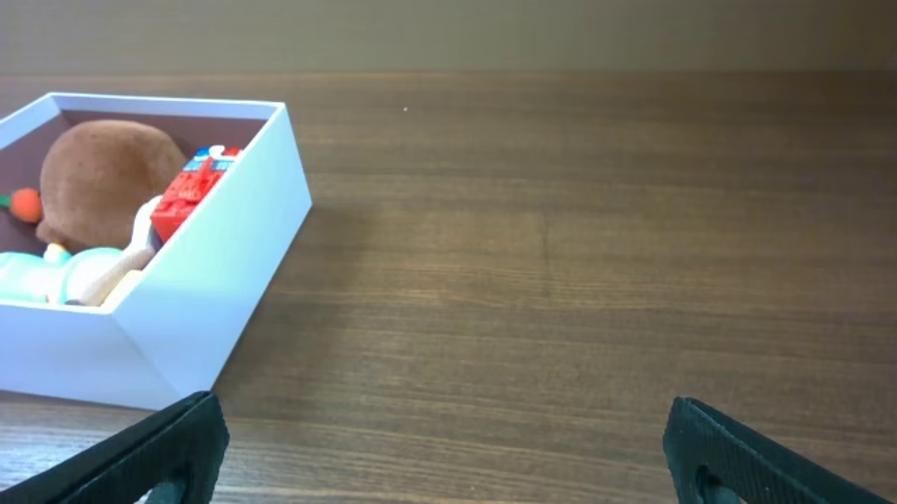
| EE-frame delta to the brown plush | Left by 21.5 cm; up by 0.2 cm; forward by 21.6 cm. |
| left or right the red toy fire truck | Left. |
| depth at the red toy fire truck | 29.9 cm. |
